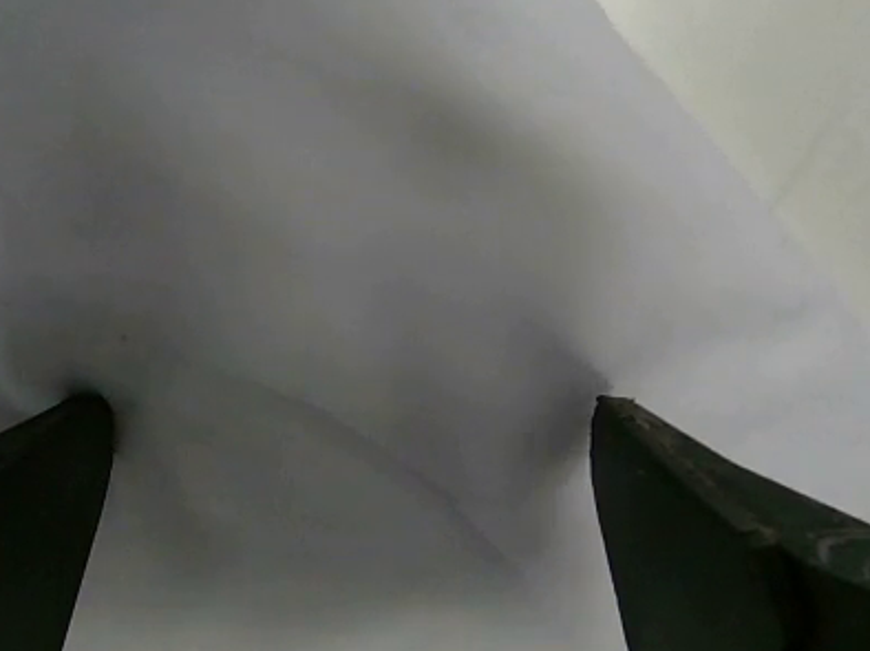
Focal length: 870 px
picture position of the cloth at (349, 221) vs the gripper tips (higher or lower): Higher.
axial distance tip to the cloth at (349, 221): 17 mm.
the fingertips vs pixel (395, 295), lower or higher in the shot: Lower.
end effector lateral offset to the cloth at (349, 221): 1 mm right.
